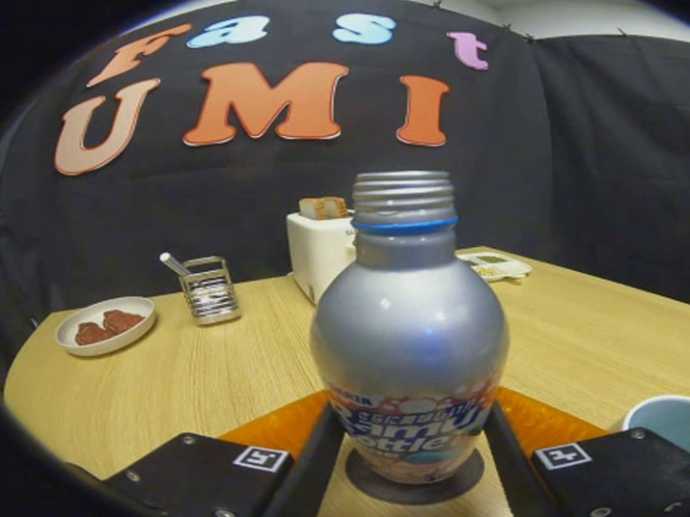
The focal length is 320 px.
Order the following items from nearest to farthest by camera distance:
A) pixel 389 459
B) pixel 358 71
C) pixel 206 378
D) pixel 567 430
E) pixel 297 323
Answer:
1. pixel 567 430
2. pixel 389 459
3. pixel 206 378
4. pixel 297 323
5. pixel 358 71

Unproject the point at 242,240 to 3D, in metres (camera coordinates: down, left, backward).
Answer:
(-0.040, 0.193, -0.573)

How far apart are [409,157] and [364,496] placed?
0.625 meters

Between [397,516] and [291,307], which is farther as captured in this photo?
[291,307]

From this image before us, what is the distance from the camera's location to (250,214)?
1.847 feet

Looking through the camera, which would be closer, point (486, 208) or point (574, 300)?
point (574, 300)

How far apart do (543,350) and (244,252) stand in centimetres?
51.8

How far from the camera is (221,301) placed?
1.295 feet

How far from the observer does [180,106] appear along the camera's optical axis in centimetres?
45.6

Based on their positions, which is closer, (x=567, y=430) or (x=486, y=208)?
(x=567, y=430)

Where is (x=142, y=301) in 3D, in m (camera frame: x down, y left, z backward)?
(0.070, 0.336, -0.436)

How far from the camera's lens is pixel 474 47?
1.801 feet

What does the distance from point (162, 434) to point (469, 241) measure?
71.2cm

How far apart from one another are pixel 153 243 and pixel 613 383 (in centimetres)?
70.3

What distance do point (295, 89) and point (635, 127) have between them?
769 millimetres

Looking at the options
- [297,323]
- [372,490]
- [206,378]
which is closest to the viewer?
[372,490]

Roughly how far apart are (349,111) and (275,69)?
17.7 centimetres

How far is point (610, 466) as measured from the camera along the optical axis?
0.039 m

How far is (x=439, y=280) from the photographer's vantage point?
3.18 inches

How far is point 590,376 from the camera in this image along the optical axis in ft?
0.646

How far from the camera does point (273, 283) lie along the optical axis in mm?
536

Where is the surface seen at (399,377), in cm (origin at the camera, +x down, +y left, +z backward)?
(3.4, -1.3, -7.3)

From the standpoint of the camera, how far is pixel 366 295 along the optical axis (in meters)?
0.082
